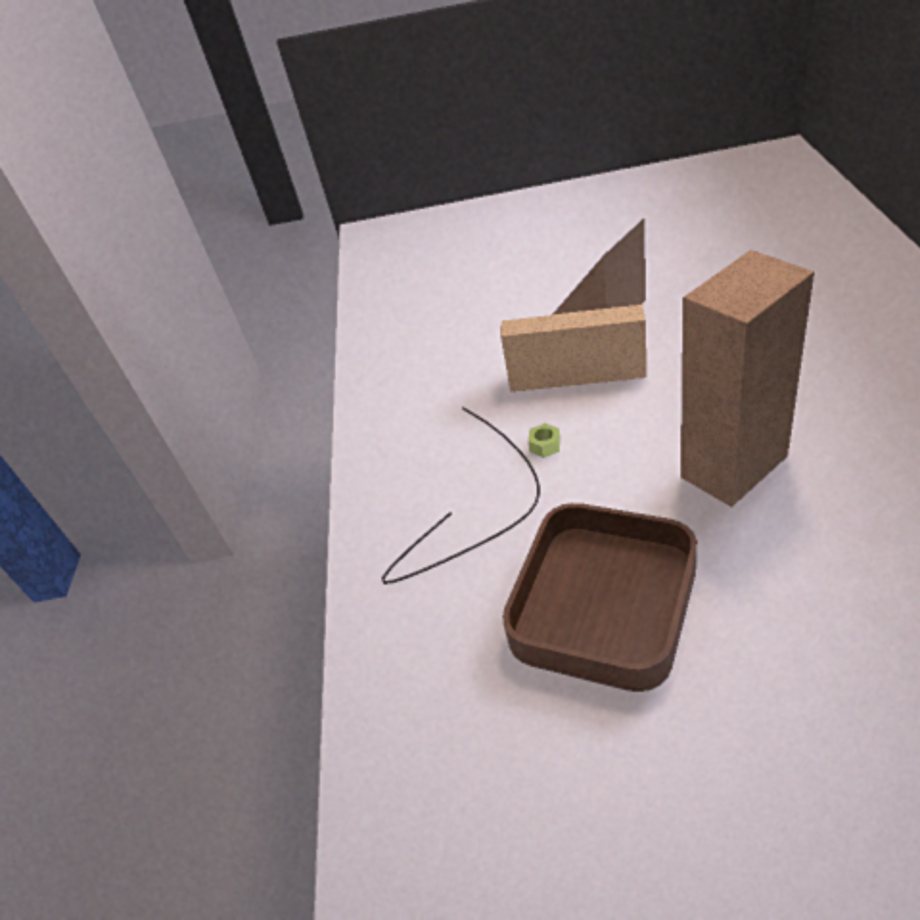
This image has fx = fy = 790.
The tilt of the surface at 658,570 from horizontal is 0°.
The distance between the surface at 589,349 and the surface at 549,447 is 155 mm.
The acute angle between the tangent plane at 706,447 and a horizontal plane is 90°.
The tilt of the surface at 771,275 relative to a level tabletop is 0°.
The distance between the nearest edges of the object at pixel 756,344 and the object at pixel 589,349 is 156 mm.
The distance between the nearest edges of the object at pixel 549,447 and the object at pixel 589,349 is 95 mm.
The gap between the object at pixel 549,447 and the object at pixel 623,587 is 122 mm.
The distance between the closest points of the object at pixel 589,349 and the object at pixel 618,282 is 64 mm.
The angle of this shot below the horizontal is 43°.
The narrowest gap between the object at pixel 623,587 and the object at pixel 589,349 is 257 mm.
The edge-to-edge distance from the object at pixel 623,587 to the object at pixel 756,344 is 81 mm.
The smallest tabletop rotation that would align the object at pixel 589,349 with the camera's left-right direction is 3°.
